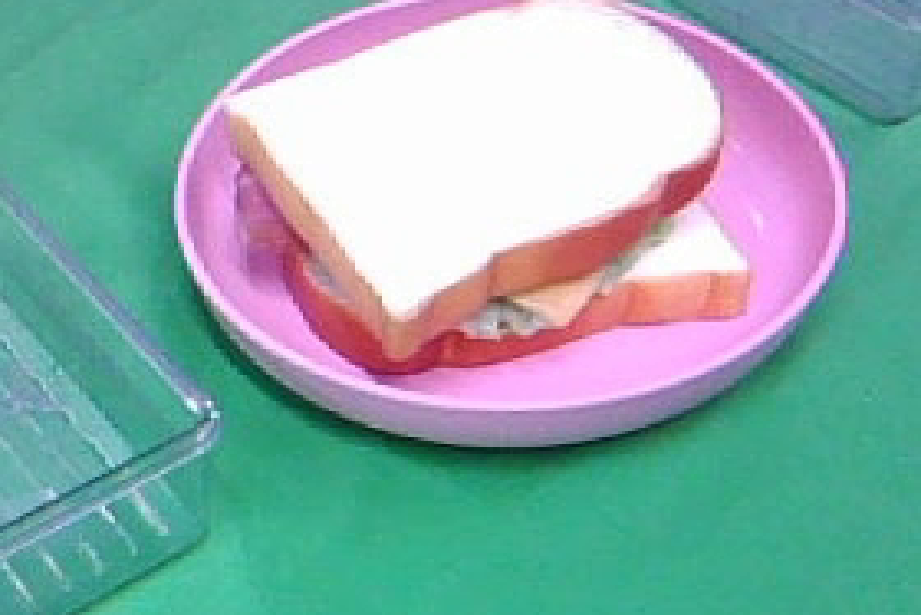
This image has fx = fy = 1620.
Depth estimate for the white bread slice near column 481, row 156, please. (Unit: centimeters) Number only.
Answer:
48.7
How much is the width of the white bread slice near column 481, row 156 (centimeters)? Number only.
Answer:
13.8
